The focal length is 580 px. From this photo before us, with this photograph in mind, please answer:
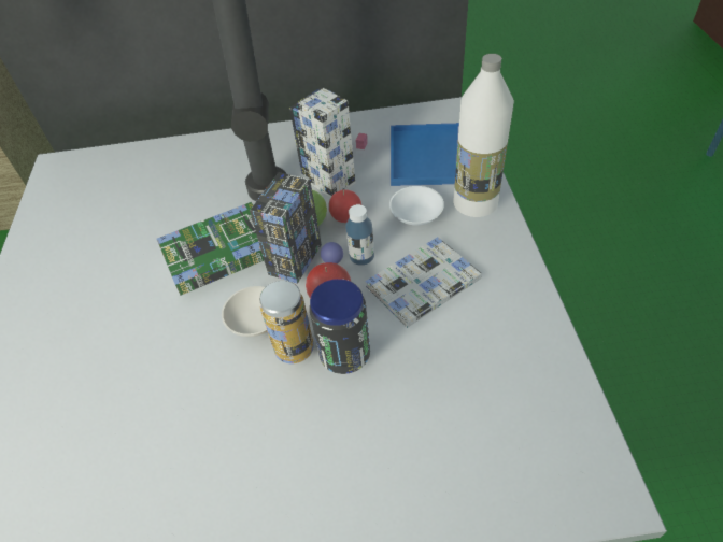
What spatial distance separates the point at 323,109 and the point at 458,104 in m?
0.46

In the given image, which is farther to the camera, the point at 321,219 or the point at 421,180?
the point at 421,180

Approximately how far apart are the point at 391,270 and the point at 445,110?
0.53 m

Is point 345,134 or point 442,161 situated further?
point 442,161

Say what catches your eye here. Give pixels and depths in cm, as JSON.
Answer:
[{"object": "bottle", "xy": [482, 140], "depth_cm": 100.5}, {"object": "tray", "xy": [423, 154], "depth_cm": 127.5}, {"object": "bowl", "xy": [416, 204], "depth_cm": 117.1}]

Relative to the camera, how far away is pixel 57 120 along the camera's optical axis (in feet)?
4.67

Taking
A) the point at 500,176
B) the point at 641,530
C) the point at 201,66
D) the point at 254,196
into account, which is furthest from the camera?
the point at 201,66

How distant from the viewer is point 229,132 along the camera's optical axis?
4.530ft

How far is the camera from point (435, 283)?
40.22 inches

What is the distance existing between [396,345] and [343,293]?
166mm

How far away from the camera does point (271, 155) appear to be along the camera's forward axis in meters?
1.16

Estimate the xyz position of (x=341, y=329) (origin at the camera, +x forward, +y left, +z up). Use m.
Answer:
(0.832, 0.029, -0.084)

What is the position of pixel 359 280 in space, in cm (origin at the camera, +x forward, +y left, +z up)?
(105.7, 0.3, -1.7)

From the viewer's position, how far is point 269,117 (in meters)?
1.50

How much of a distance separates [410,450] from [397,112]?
33.09 inches

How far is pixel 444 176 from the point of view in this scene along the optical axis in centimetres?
122.2

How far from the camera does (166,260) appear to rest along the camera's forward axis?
107.8cm

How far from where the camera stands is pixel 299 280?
1064mm
